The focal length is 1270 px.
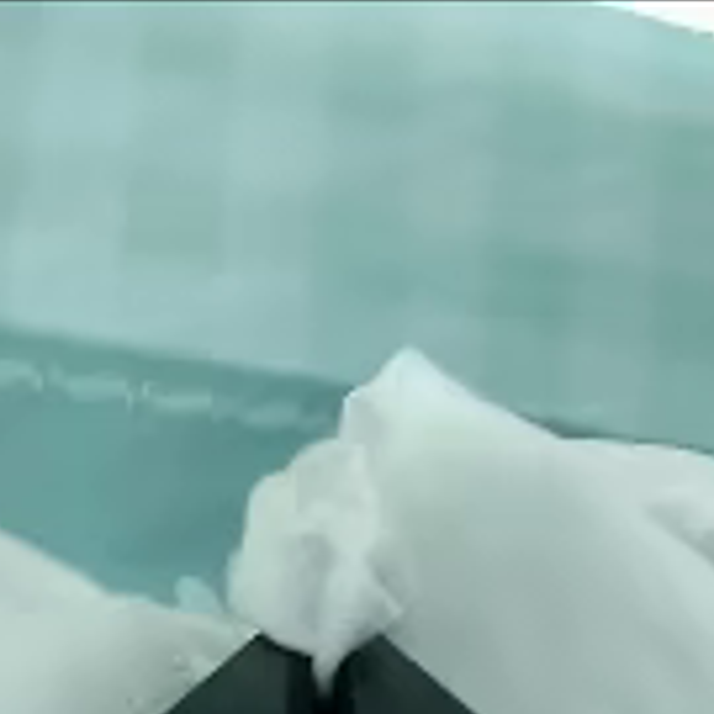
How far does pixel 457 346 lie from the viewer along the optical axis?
0.531 meters

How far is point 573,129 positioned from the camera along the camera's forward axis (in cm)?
58.0

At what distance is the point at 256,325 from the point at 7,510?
0.397 feet

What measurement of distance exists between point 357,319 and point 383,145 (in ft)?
0.262

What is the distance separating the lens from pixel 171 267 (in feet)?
1.646

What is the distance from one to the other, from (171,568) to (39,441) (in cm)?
6.7

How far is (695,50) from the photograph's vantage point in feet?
2.018

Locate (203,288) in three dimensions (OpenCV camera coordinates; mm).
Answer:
(-60, -27, 503)

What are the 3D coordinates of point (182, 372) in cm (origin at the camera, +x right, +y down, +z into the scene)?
(-6.7, 0.6, 49.1)

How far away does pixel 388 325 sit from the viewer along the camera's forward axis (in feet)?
1.720

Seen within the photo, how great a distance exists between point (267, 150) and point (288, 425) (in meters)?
0.116

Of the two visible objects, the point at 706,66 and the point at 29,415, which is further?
the point at 706,66

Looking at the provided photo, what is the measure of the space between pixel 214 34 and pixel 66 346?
0.499 ft

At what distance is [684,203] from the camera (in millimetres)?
586

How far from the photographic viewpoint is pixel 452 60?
572 millimetres

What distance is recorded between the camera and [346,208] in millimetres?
533

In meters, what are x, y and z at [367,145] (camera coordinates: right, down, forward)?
(0.004, -0.089, 0.545)

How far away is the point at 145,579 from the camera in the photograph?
46.2 cm

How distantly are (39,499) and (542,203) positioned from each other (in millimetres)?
252
